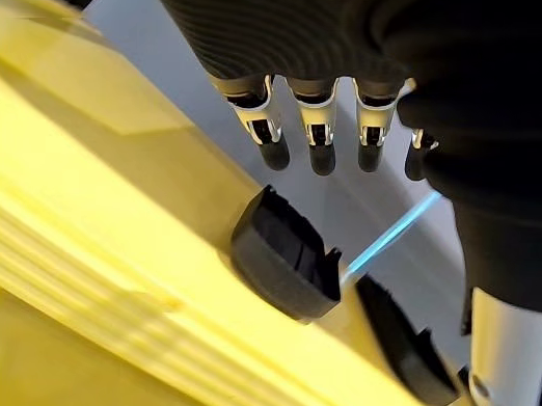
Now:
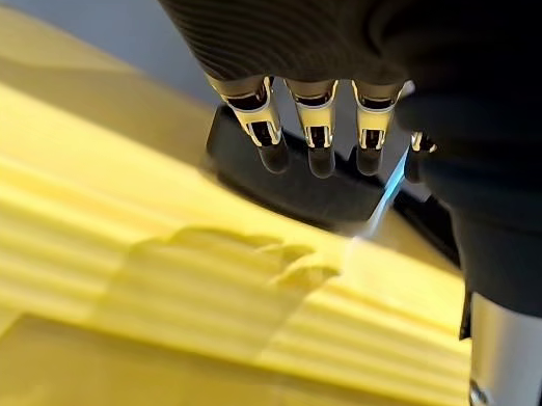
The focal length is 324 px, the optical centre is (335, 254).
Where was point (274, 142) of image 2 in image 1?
on the gripper
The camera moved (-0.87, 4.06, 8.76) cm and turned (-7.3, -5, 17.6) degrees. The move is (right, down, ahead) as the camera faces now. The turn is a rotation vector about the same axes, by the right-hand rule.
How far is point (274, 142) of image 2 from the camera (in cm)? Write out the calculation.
In image 1: it moves with the camera, so can't triangulate
Estimated depth ≈ 15.6 cm
